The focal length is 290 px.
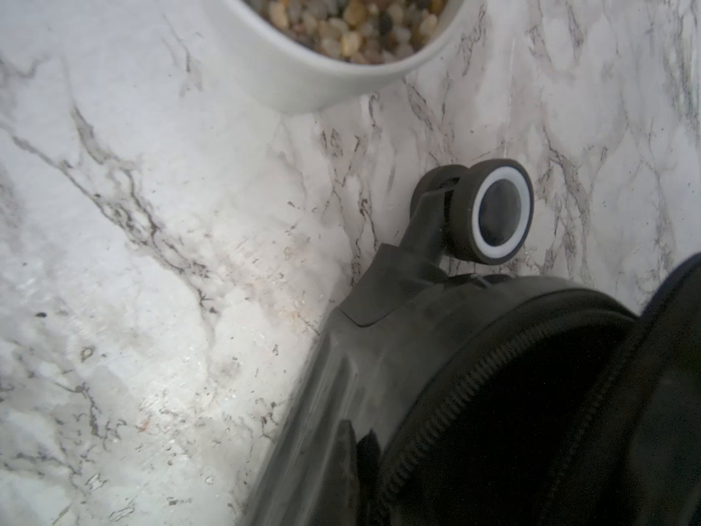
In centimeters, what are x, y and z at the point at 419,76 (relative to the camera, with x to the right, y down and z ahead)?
(4.2, -10.6, 17.9)

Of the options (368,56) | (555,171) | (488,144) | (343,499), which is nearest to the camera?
(343,499)

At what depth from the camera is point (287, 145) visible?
16.0cm

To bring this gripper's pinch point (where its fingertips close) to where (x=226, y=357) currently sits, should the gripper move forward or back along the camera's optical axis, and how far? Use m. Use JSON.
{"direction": "forward", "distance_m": 0.072}

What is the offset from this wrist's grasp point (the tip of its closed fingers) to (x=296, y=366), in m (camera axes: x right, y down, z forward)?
(-0.036, 0.008, 0.087)

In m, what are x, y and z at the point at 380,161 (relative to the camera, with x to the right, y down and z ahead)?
(0.019, -0.057, 0.179)

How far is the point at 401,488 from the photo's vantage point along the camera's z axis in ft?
0.213

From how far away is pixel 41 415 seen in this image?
0.142 metres

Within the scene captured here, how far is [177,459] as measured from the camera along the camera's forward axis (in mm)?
166

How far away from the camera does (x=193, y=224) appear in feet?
0.494

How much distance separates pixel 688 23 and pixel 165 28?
43.0cm

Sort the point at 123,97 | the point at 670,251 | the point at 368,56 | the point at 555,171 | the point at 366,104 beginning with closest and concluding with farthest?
the point at 368,56 → the point at 123,97 → the point at 366,104 → the point at 555,171 → the point at 670,251

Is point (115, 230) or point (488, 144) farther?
point (488, 144)

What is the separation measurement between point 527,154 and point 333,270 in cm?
17.0

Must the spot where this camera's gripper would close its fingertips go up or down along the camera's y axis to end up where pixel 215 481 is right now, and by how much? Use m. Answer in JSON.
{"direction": "down", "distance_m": 0.070}

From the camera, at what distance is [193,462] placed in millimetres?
169

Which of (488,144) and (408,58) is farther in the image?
(488,144)

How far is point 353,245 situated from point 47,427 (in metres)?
0.172

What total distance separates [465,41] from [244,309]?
0.675ft

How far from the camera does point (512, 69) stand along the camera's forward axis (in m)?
0.203

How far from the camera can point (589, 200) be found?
0.253m

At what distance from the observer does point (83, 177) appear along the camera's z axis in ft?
0.438

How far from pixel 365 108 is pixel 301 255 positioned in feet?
0.288

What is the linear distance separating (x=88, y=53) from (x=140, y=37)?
0.071ft

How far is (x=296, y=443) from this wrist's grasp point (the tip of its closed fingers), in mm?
101

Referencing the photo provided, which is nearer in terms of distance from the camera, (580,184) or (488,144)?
(488,144)

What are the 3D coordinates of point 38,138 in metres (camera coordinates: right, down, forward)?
(-0.130, -0.049, 0.127)
